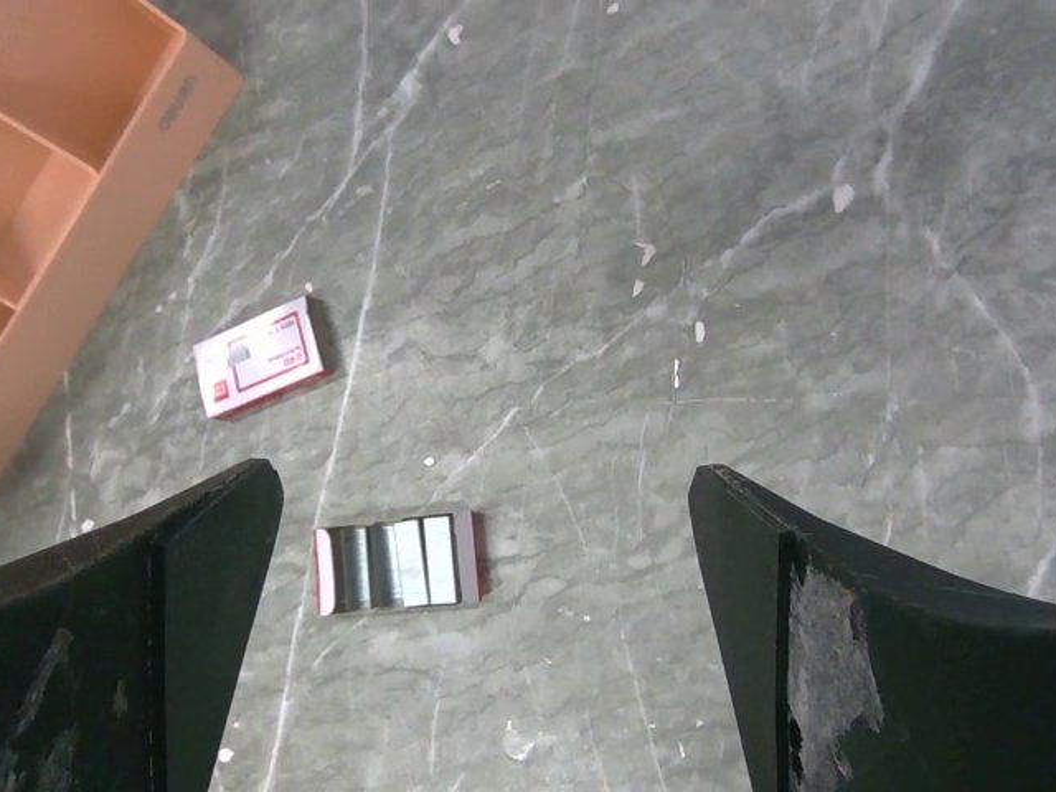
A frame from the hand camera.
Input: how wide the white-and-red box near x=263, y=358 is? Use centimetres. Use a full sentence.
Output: In reality, the white-and-red box near x=263, y=358 is 4.1 cm wide.
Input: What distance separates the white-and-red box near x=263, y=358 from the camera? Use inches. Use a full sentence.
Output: Along the camera's viewing axis, the white-and-red box near x=263, y=358 is 13.5 in out.
